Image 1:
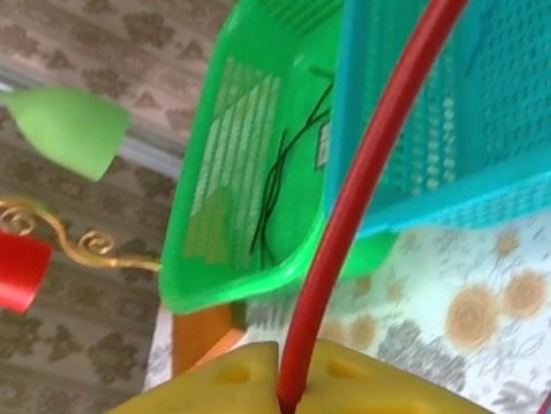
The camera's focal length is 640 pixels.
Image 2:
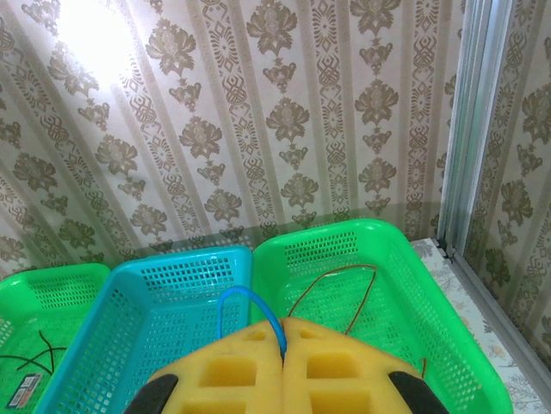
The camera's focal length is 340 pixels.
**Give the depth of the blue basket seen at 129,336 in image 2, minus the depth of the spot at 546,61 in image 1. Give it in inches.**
5.8 in

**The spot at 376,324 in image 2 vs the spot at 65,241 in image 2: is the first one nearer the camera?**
yes

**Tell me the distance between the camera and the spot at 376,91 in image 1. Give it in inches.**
18.0 in

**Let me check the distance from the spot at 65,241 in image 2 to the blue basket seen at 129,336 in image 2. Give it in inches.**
8.8 in

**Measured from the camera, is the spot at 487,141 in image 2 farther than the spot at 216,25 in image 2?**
yes

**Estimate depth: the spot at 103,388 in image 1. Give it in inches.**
33.8 in

